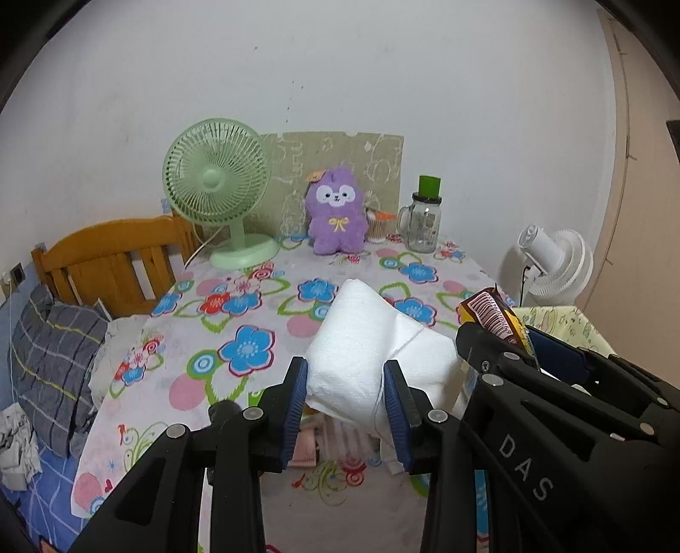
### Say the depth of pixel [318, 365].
116 millimetres

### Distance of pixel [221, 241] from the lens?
671 millimetres

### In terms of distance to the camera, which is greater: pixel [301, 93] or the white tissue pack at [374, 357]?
pixel [301, 93]

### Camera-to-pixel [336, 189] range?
576 millimetres

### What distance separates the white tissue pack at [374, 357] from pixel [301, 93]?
654 millimetres

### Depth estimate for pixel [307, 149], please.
579 millimetres

